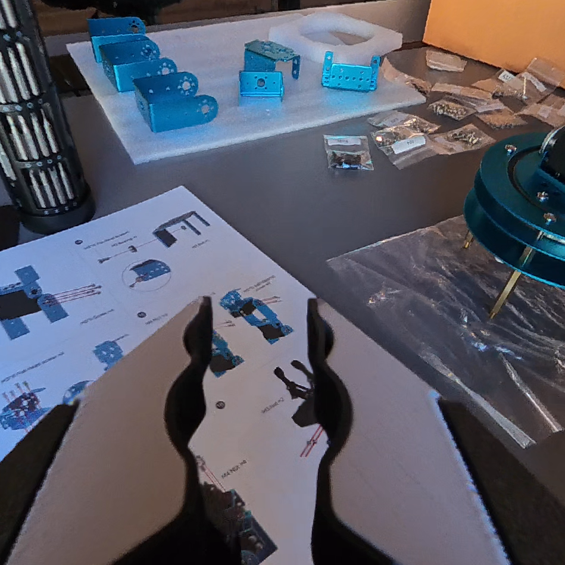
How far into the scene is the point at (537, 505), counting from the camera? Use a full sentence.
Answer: The point at (537, 505) has a depth from the camera of 2.8 in.
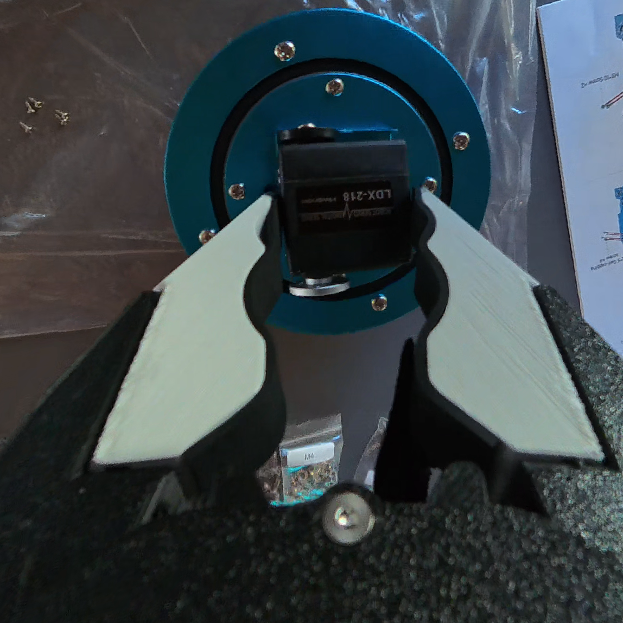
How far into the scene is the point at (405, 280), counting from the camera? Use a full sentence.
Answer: The point at (405, 280) has a depth from the camera of 6.8 in.
